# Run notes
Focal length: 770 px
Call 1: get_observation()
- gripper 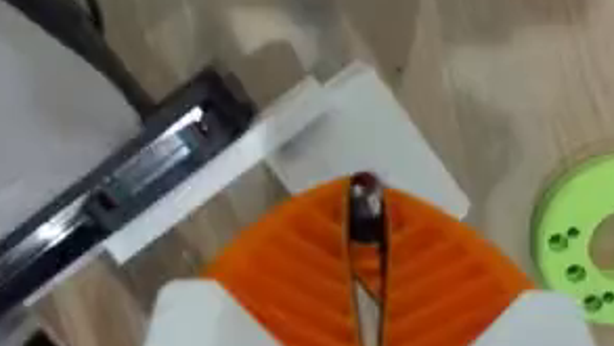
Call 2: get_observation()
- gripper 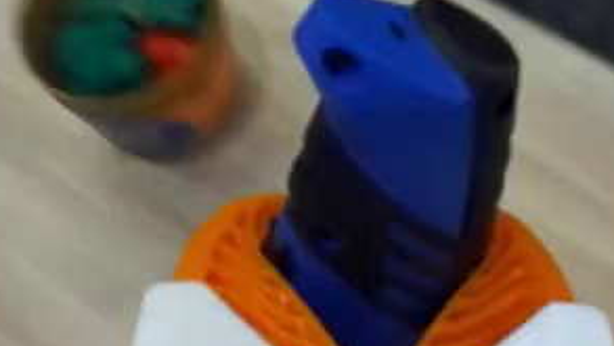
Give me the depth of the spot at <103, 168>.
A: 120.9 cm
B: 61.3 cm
B
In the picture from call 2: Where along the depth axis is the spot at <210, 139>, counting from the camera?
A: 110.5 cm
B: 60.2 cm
B
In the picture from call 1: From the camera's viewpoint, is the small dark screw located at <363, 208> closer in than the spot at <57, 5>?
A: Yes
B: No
A
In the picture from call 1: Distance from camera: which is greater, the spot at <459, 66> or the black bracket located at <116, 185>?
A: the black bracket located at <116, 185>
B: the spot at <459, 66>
B
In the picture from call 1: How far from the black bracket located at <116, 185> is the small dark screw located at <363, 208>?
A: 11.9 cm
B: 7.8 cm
B
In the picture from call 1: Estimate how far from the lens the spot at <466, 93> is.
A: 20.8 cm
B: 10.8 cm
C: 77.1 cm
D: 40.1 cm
D
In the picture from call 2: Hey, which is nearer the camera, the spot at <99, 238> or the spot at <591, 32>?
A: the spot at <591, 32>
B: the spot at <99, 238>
B
